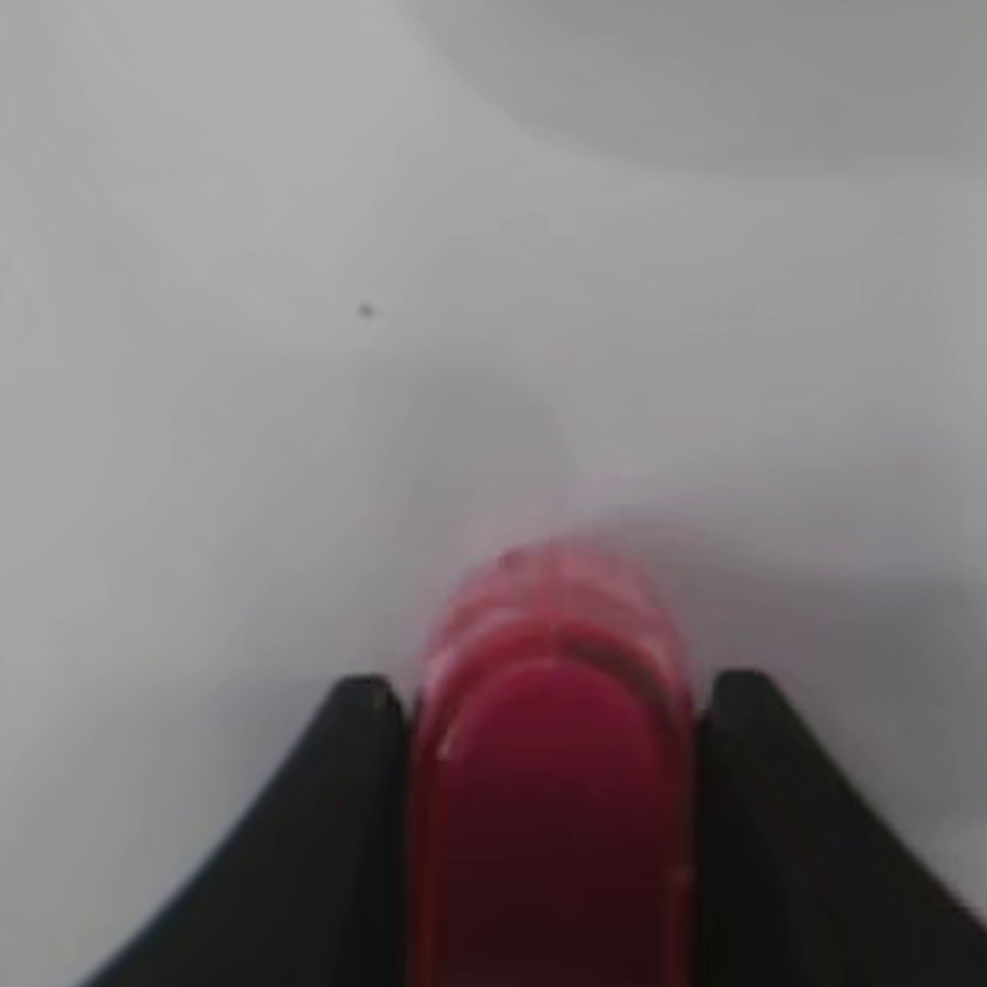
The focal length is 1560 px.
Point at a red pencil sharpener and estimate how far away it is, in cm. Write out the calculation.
Position in the image: (550, 918)
Edge pixels: (410, 825), (691, 825)
Apparent span = 691 - 410 = 281 px
True span ≈ 1.9 cm
Depth = focal length × true span / apparent span = 1560 × 1.9 / 281 = 10.5 cm
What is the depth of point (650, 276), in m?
0.132
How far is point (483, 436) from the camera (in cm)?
13.3
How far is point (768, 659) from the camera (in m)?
0.133
